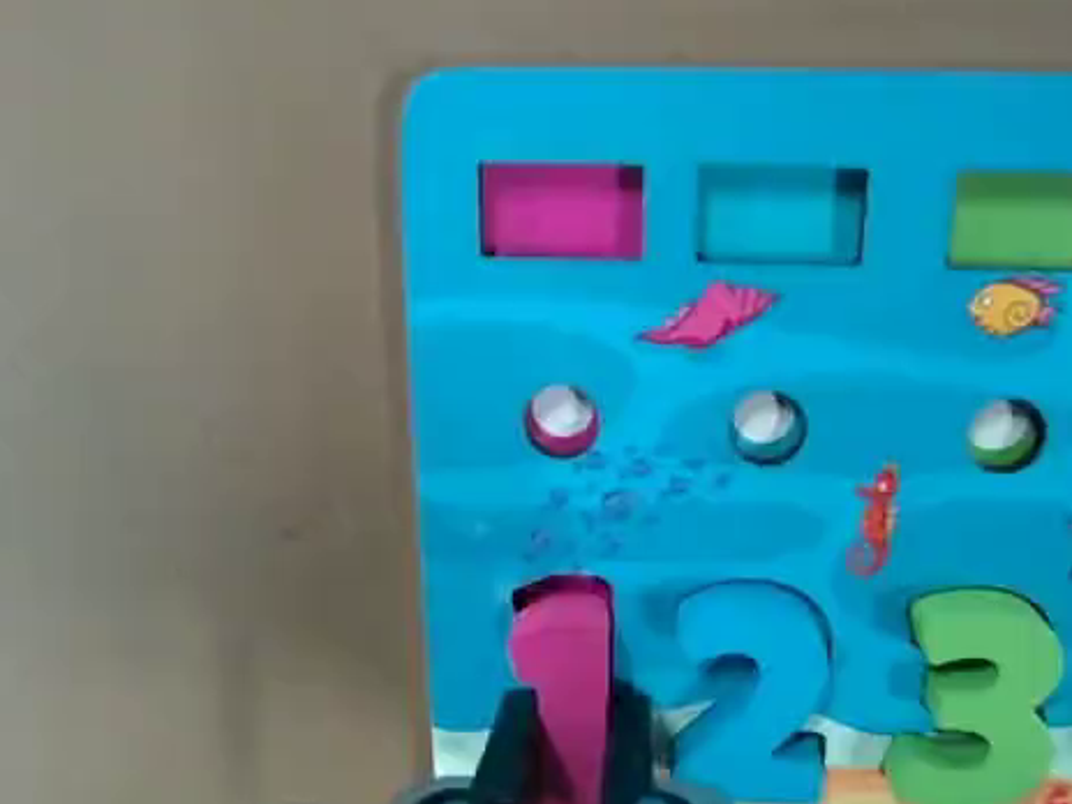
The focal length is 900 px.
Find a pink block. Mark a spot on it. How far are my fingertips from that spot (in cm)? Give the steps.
Where the fingertips would meet: pixel (580, 740), depth ≈ 15.6 cm
Pink block: pixel (560, 211), depth ≈ 13.6 cm
Ahead = object depth - fingertip depth = 13.6 - 15.6 = -2.0 cm
Right of the fingertips ≈ -0.2 cm
Down from the fingertips ≈ -8.7 cm
Distance = √(ahead² + right² + down²) = √((-2.0)² + (-0.2)² + (-8.7)²) = 8.9 cm
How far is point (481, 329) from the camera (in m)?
0.139
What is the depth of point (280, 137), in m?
0.139
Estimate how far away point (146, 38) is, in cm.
13.6
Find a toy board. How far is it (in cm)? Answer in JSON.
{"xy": [892, 419], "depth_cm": 14.0}
